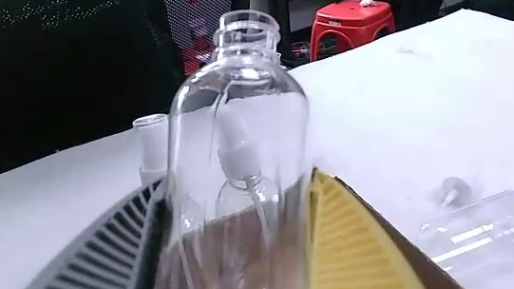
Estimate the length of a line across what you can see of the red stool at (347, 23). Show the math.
True span ≈ 34.0 cm
Edge pixels: (312, 35), (390, 10)
Span in the image = √((390 - 312)² + (35 - 10)²) = 82 px
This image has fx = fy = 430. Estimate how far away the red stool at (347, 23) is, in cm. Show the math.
Distance from the camera = focal length · true span / span in the image = 430 · 34.0 / 82 = 178.3 cm
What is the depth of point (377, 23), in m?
1.773
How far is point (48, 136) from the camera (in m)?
0.630
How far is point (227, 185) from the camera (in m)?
0.110
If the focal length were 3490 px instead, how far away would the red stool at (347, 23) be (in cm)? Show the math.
Distance from the camera = focal length · true span / span in the image = 3490 · 34.0 / 82 = 1447.1 cm
